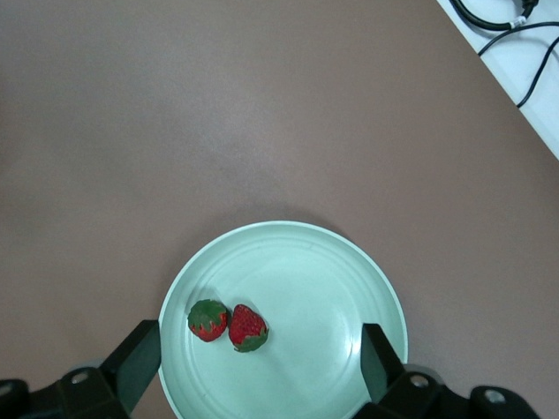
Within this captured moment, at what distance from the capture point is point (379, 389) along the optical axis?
0.391ft

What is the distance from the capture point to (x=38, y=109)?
309 mm

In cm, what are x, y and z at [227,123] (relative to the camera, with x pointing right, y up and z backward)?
(-4.6, 7.6, -30.4)

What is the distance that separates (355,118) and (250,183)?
0.108 meters

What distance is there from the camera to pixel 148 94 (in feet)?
1.007

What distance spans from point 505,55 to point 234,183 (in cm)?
27.6

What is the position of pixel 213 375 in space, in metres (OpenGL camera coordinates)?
(-0.056, -0.141, -0.289)

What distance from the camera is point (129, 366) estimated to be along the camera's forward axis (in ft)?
0.396

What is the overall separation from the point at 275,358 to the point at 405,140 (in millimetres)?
220

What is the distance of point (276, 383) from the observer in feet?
0.944

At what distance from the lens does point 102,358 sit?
29.8 centimetres

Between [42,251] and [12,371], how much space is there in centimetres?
10.8

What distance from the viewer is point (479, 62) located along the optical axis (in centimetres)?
30.0

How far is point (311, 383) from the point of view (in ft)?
0.940

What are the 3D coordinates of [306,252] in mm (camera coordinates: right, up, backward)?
(23, -37, -290)

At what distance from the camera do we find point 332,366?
0.287 m

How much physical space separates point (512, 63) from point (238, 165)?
0.269 metres
